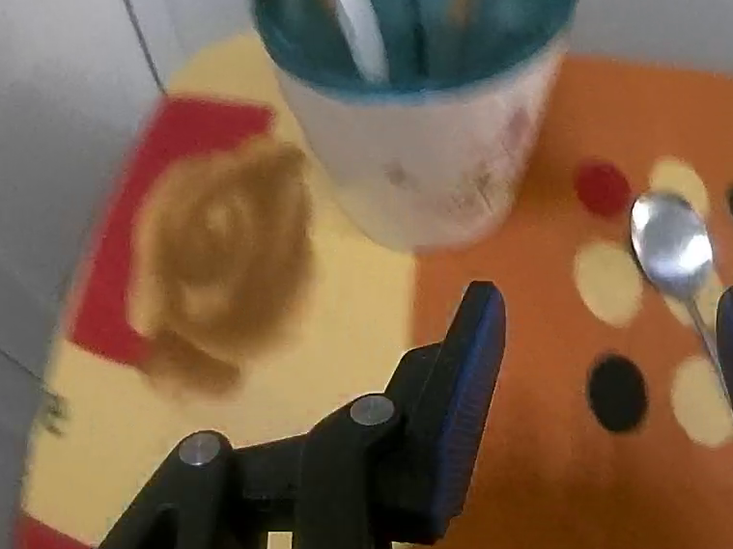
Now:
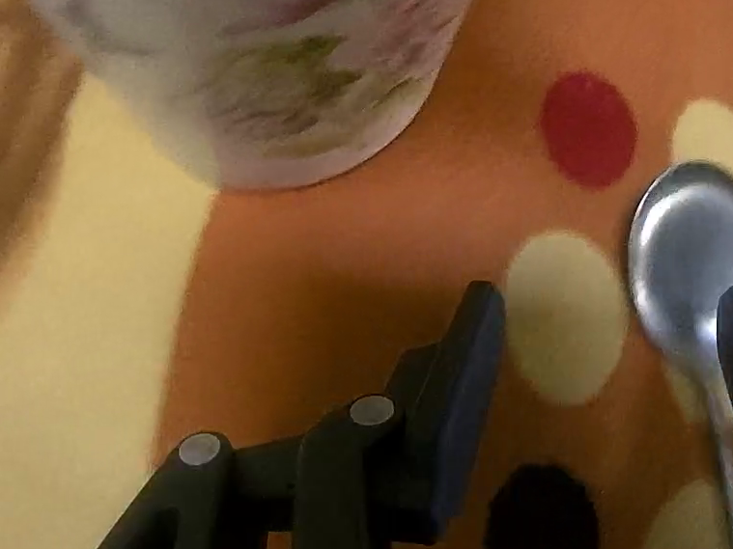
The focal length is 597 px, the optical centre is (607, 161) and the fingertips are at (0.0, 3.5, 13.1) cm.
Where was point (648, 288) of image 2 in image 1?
[646, 263]
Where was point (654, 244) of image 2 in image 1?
[644, 237]
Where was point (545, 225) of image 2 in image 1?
[588, 241]
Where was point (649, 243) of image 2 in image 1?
[642, 237]
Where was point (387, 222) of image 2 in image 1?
[509, 255]
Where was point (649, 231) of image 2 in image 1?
[640, 231]
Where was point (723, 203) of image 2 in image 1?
[680, 213]
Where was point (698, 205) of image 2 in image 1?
[663, 214]
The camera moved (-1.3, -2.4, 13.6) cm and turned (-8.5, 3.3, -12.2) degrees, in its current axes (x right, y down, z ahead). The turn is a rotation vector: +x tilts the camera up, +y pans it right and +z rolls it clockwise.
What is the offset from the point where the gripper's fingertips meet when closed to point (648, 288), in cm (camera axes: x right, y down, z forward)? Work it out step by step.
Same point in image 1: (646, 263)
Lens distortion: small
Corrected for the turn = (646, 263) rotated by (8.5, -3.3, 12.2) degrees = (599, 176)
Parallax in y = 176 − 288 = -112 px
Pixels from centre = 176 − 161 = 15 px
Depth = (focal length × move down − pixels from centre × move ahead) ÷ parallax = (597 × (-2.4) − 15 × 13.6) ÷ (-112) = (-1432.8 − 204) ÷ (-112) = -1636.8 ÷ (-112) = 14.6 cm
Right of the camera = (x − centre x) × depth ÷ focal length = (648 − 607) × 14.6 ÷ 597 = 1.0 cm
Down from the camera = (y − centre y) × depth ÷ focal length = (288 − 161) × 14.6 ÷ 597 = 3.1 cm
From the fingertips = (right, down, depth) − fingertips = (1.0, 3.1, 14.6) − (0.0, 3.5, 13.1) = (1.0, -0.4, 1.5) cm
If I closed now, would that point be between the fingertips? no
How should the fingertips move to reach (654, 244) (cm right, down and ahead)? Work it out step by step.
Same point in image 1: (644, 237)
Lens distortion: small
Corrected for the turn = (644, 237) rotated by (8.5, -3.3, 12.2) degrees = (602, 151)
Parallax in y = 151 − 244 = -93 px
Pixels from centre = 151 − 161 = -10 px
Depth = (focal length × move down − pixels from centre × move ahead) ÷ parallax = (597 × (-2.4) − (-10) × 13.6) ÷ (-93) = (-1432.8 − (-136)) ÷ (-93) = -1296.8 ÷ (-93) = 13.9 cm
Right of the camera = (x − centre x) × depth ÷ focal length = (654 − 607) × 13.9 ÷ 597 = 1.1 cm
Down from the camera = (y − centre y) × depth ÷ focal length = (244 − 161) × 13.9 ÷ 597 = 1.9 cm
From the fingertips = (right, down, depth) − fingertips = (1.1, 1.9, 13.9) − (0.0, 3.5, 13.1) = (1.1, -1.6, 0.8) cm
If I closed now, would that point be between the fingertips? maybe
